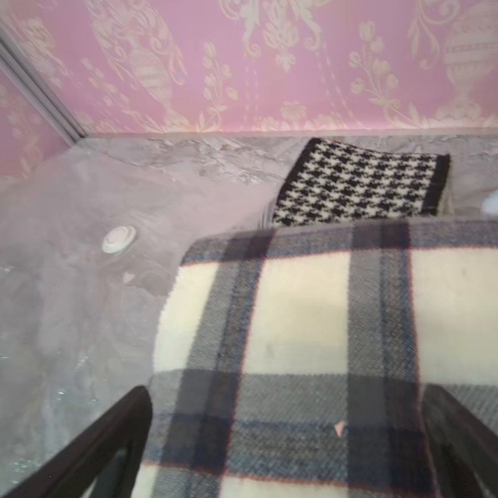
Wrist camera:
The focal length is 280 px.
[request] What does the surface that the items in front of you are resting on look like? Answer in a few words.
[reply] Glossy grey, marble-like surface
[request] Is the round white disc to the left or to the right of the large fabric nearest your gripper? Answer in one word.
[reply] Left
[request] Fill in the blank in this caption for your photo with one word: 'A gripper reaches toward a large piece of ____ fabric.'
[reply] Plaid
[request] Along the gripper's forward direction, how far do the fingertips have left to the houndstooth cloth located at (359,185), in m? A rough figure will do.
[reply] 0.32 m
